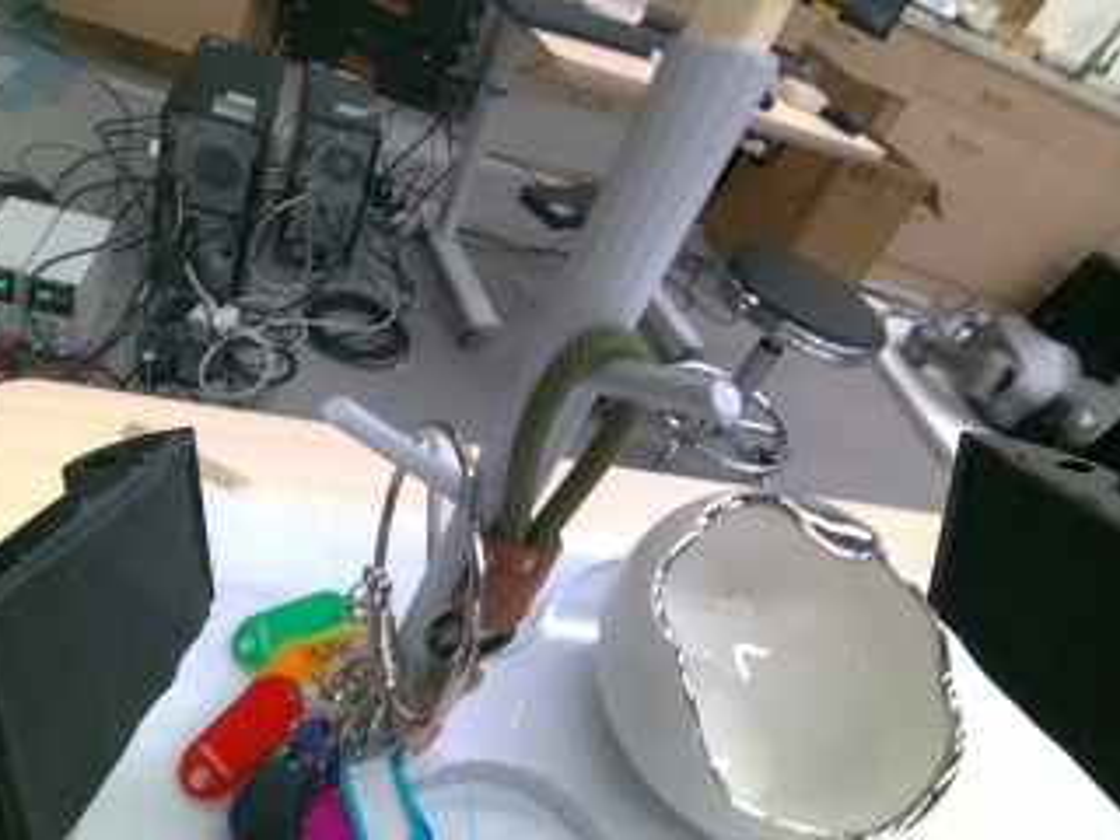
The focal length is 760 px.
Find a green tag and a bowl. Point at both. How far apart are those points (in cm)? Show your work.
Green tag: pixel (306, 617), depth: about 29.8 cm
Bowl: pixel (778, 698), depth: about 32.8 cm
Gap across the image: about 20.2 cm
Depth gap = 32.8 - 29.8 = 3.0 cm
Total distance = sqrt(gap across the image^2 + depth gap^2) = sqrt(20.2^2 + 3.0^2) = 20.4 cm
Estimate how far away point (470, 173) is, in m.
1.72
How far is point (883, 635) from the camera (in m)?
0.31
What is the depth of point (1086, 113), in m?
2.45
